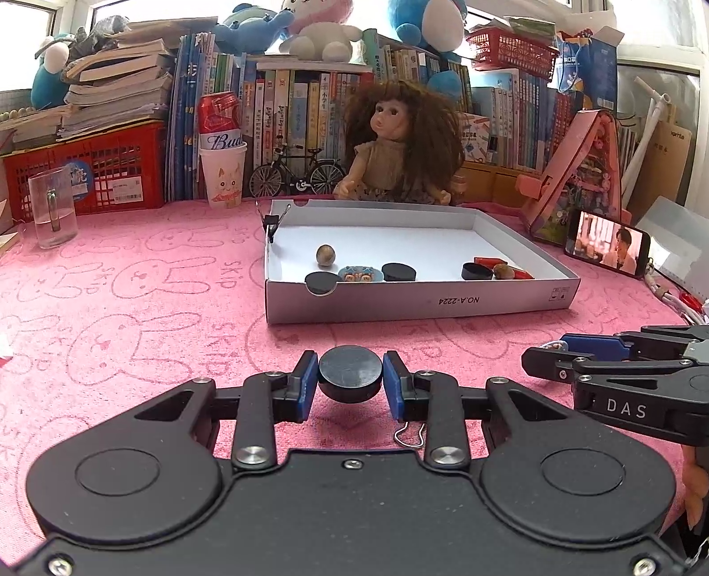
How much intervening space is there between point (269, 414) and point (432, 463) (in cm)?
4.2

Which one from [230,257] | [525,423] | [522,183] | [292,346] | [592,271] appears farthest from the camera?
[522,183]

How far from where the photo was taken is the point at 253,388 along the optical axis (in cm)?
9.2

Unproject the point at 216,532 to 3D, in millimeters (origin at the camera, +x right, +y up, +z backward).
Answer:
(-22, -39, -39)

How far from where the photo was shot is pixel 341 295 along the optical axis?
231 millimetres

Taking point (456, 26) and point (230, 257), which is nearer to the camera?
point (230, 257)

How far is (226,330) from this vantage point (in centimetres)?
22.5

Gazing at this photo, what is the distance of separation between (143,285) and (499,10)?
0.978 metres

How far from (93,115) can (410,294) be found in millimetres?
571

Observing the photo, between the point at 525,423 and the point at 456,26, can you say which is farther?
the point at 456,26

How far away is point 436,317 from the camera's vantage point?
0.263 meters

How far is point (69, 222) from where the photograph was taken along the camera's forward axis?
0.335 m

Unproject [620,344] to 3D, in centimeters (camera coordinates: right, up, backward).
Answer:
(17.3, -3.8, -16.3)

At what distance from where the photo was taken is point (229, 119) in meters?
0.418

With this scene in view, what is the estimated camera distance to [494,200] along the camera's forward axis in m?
0.634

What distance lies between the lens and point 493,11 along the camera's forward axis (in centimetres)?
58.2

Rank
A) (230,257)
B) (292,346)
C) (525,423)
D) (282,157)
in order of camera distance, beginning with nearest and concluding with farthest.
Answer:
1. (525,423)
2. (292,346)
3. (230,257)
4. (282,157)

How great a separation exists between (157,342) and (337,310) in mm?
133

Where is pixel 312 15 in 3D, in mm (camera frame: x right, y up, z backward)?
(-82, 533, -486)

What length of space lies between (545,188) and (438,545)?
0.580m

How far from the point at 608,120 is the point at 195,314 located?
2.010 feet

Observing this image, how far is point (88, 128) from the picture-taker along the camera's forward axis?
36.9 cm

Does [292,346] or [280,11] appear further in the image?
[280,11]
